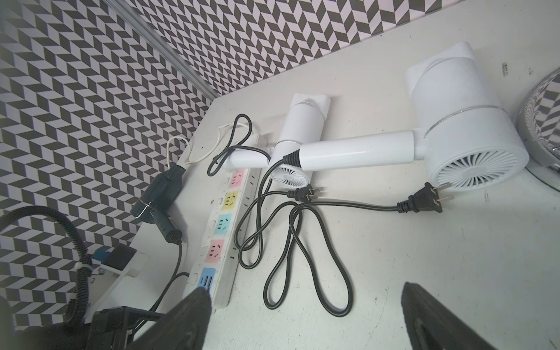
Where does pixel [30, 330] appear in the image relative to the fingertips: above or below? Below.
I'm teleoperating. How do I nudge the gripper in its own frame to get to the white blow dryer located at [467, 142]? 14.2 cm to the right, then 4.2 cm up, then 9.7 cm forward.
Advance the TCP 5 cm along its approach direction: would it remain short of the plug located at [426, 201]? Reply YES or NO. YES.
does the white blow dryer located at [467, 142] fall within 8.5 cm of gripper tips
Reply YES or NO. NO.
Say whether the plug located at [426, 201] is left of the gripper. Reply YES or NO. NO.
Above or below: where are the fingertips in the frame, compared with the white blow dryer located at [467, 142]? Below.
